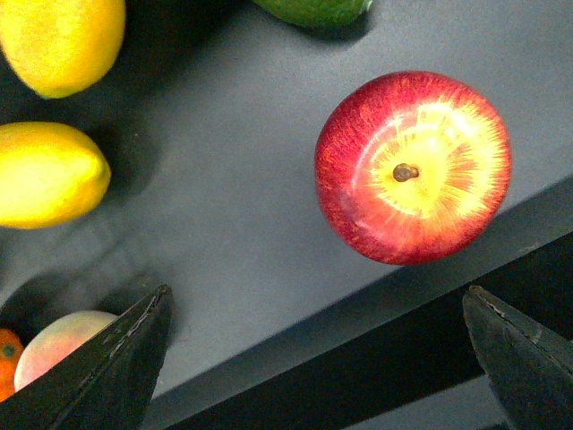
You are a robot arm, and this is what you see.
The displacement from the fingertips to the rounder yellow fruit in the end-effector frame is 12.1 cm to the left, 5.9 cm up and 11.8 cm forward.
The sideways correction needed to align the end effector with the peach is 16.1 cm to the left.
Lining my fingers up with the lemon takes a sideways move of 14.1 cm to the left.
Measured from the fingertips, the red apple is 5.8 cm away.
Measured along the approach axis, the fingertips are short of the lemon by 10.6 cm.
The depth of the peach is 23.2 cm.
